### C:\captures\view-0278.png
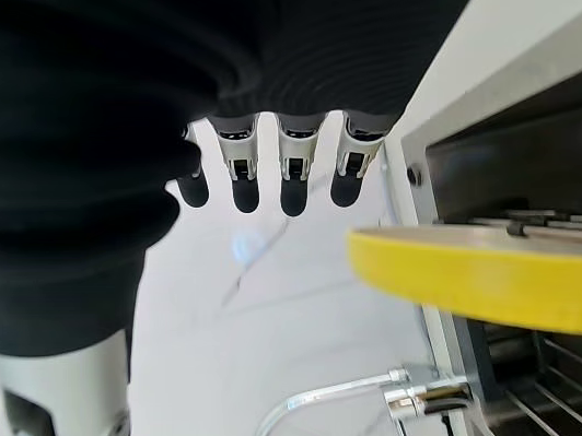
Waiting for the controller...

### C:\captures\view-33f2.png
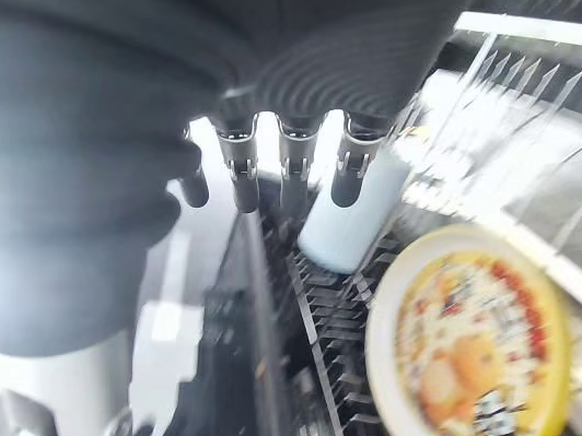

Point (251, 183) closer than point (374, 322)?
yep

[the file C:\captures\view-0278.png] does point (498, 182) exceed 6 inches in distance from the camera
yep

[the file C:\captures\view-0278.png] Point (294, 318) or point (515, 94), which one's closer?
point (515, 94)

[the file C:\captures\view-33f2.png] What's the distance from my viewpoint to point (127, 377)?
roughly 3.3 inches

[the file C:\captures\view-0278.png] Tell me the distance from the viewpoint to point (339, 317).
roughly 22.3 inches

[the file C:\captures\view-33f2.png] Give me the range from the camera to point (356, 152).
roughly 5.5 inches

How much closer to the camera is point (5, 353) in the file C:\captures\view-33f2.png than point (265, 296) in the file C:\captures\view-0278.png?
20.1 inches

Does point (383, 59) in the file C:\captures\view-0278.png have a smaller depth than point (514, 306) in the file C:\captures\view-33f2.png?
yep

